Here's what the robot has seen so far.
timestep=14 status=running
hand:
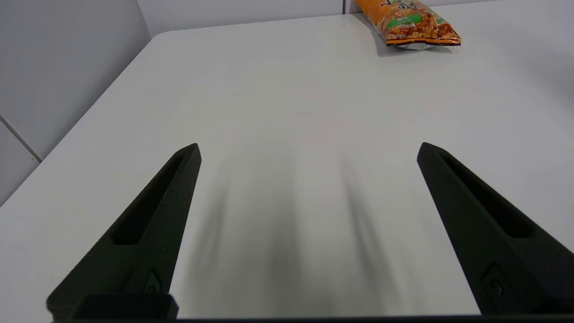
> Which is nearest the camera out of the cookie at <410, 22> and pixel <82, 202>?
Going with pixel <82, 202>.
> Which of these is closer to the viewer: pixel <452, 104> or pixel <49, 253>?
Pixel <49, 253> is the nearer one.
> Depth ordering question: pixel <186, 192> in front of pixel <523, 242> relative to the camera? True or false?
False.
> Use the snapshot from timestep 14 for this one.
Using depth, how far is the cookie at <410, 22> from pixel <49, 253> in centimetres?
Best guess: 46 cm.
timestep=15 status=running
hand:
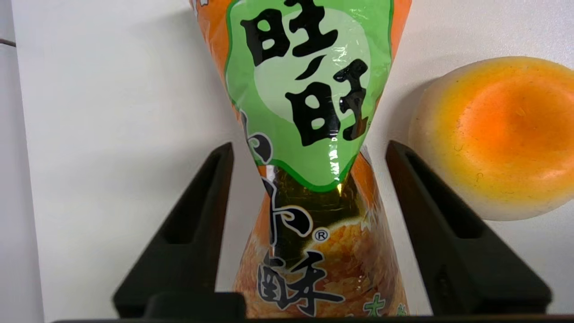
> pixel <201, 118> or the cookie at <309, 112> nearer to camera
It's the cookie at <309, 112>.
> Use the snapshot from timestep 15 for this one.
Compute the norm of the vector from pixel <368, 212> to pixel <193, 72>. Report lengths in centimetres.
It comes to 15 cm.
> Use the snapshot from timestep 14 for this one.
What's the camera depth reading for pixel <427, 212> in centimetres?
21 cm.
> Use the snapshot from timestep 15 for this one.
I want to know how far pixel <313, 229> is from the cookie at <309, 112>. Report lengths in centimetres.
Close to 4 cm.
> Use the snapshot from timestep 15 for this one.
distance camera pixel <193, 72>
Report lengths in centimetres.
Its depth is about 19 cm.
